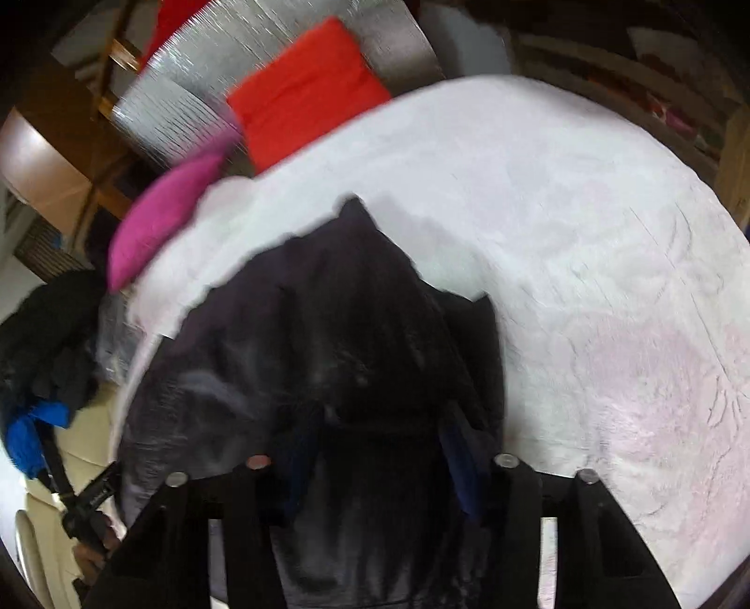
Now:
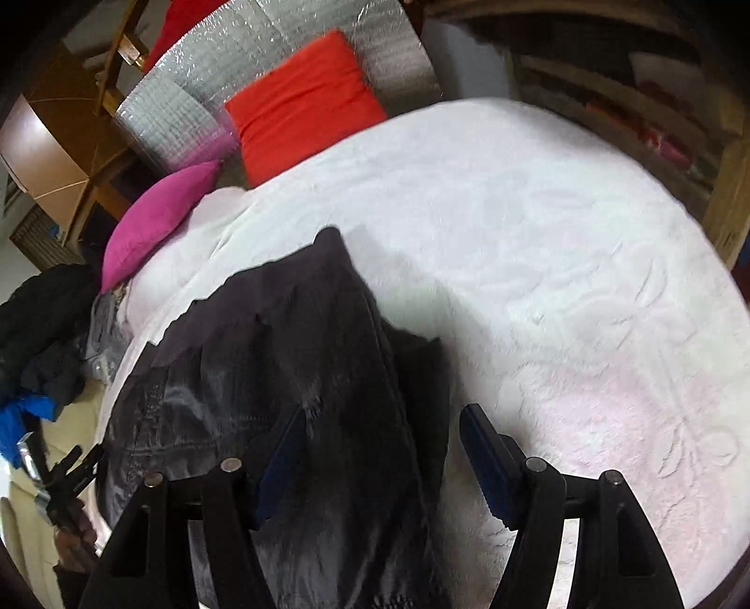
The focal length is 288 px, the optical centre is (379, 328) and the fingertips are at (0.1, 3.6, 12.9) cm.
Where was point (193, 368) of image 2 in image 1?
[215, 349]
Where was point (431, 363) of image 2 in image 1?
[482, 319]
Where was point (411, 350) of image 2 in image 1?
[459, 309]
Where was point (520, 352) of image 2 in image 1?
[565, 305]
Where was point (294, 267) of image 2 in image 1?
[318, 240]
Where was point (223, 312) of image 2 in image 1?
[245, 289]
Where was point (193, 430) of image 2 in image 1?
[217, 414]
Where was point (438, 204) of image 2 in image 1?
[461, 172]
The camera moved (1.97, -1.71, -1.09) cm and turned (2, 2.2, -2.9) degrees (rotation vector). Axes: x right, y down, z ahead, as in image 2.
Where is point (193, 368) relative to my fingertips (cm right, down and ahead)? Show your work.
Same point in image 1: (215, 349)
Lens distortion: too large to triangulate
Depth by eye ≈ 19.8 cm
Right of the camera ≈ -15.2 cm
Down from the camera ≈ 3.3 cm
Offset = (right, down, depth) - fingertips = (-15.2, 3.3, 19.8) - (0.1, 3.6, 12.9) = (-15.3, -0.3, 6.9) cm
Between the fingers? no
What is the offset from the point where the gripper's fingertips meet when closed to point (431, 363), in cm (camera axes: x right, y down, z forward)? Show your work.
Same point in image 1: (482, 319)
Lens distortion: too large to triangulate
Depth by eye ≈ 17.5 cm
Right of the camera = (x - centre x) · depth / focal length = (431 - 379) · 17.5 / 288 = 3.2 cm
Down from the camera = (y - centre y) · depth / focal length = (363 - 328) · 17.5 / 288 = 2.1 cm
Offset = (right, down, depth) - fingertips = (3.2, 2.1, 17.5) - (0.1, 3.6, 12.9) = (3.1, -1.5, 4.6) cm
Between the fingers? no
